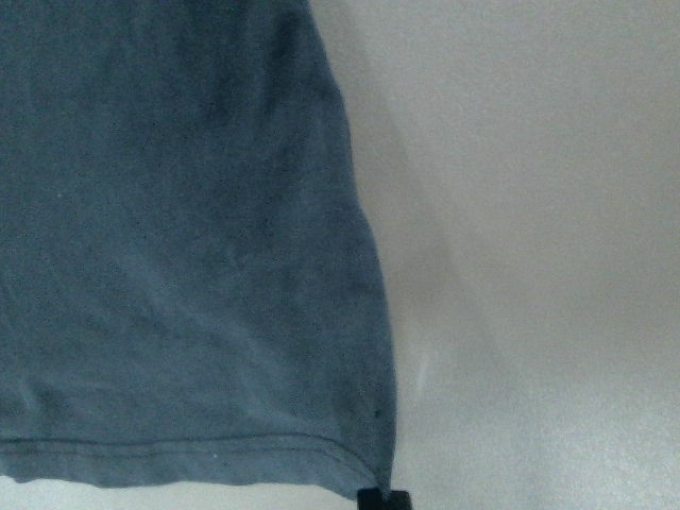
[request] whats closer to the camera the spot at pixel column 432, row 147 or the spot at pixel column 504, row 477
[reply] the spot at pixel column 432, row 147
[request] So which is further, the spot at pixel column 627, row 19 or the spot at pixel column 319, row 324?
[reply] the spot at pixel column 319, row 324
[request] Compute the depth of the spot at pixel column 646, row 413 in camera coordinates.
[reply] about 16.1 cm
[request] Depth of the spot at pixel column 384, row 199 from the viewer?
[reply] about 16.1 cm
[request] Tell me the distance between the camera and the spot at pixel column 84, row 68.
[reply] about 17.1 cm
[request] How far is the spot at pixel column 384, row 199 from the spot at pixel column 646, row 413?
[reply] about 11.2 cm
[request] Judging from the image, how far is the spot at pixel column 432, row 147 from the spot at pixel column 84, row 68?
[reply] about 12.4 cm
